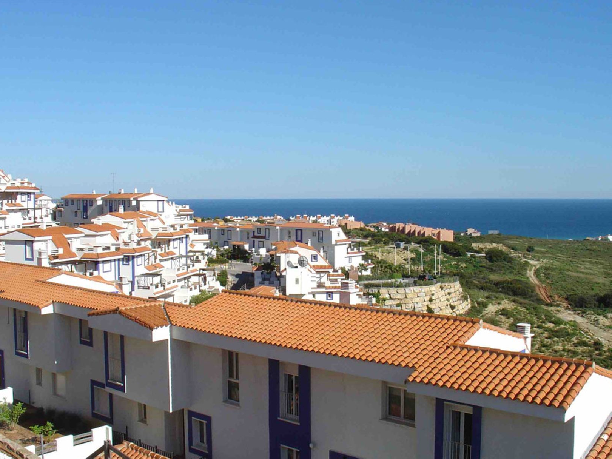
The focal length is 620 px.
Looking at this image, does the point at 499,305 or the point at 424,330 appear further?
the point at 499,305

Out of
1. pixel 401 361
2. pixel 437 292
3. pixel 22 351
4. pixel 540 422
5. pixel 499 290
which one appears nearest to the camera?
pixel 540 422

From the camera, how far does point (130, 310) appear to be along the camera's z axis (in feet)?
50.4

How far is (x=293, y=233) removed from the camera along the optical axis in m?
67.9

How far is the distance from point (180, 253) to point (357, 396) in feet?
154

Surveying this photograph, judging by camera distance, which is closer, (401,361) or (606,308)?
(401,361)

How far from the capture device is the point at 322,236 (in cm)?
6418

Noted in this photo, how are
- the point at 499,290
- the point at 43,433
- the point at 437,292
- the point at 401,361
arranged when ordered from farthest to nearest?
the point at 499,290 → the point at 437,292 → the point at 43,433 → the point at 401,361

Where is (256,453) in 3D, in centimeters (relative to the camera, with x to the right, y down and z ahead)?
(-114, 511, 1397)

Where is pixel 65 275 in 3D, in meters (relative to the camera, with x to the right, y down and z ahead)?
(-8.18, 1.58, 20.91)

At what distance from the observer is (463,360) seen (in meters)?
11.0

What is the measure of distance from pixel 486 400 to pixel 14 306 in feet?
48.8

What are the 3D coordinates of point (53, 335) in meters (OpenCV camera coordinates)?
(-7.43, 3.14, 18.12)

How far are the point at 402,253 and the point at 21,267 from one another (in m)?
56.9

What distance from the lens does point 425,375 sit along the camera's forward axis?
10671mm

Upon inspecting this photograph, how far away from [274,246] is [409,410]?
49.9 meters

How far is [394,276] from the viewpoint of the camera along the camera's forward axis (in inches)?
2234

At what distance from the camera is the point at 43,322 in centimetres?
1851

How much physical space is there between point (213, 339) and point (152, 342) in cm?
182

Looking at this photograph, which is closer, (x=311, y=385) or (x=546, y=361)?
(x=546, y=361)

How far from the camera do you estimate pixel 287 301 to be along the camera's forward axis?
15256mm

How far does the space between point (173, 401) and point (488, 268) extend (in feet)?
216

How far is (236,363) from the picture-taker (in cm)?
1452
